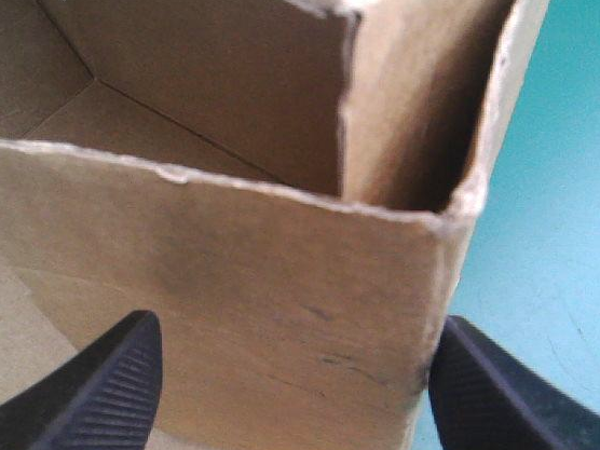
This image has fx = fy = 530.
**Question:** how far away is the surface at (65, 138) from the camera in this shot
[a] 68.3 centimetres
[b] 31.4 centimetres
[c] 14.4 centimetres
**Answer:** b

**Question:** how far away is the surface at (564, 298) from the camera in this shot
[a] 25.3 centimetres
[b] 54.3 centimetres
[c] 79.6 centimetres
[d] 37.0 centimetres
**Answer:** a

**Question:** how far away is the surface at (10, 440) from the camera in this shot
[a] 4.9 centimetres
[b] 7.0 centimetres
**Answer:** b

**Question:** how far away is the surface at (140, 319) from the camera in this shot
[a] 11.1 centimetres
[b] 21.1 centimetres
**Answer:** a

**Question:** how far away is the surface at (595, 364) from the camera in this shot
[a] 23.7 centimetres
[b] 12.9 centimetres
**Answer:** a

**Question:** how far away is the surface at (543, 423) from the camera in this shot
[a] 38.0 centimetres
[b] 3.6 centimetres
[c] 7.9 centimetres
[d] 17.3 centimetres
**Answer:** c

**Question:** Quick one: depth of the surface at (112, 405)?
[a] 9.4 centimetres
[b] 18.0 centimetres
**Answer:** a

